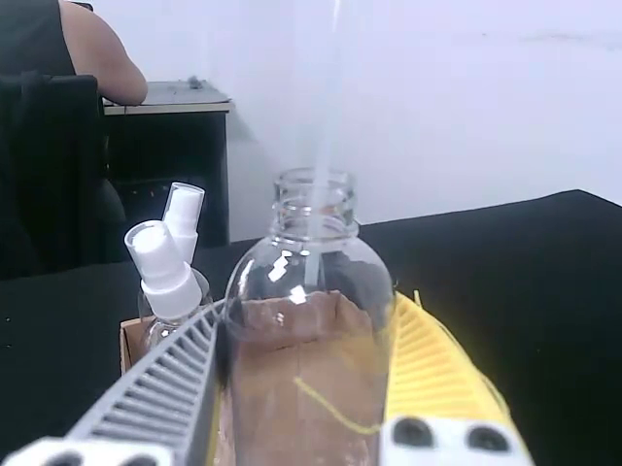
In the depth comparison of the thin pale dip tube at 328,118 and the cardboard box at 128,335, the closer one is the cardboard box.
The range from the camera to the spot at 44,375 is 30.8 cm.
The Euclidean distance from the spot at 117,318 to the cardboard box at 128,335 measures 9.8 cm.
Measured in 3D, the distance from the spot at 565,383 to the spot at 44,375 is 37.9 cm.
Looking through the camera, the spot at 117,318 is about 37.1 cm away.
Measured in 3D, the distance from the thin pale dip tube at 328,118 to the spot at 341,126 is 8.3 cm.
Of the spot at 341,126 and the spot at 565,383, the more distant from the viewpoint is the spot at 341,126.
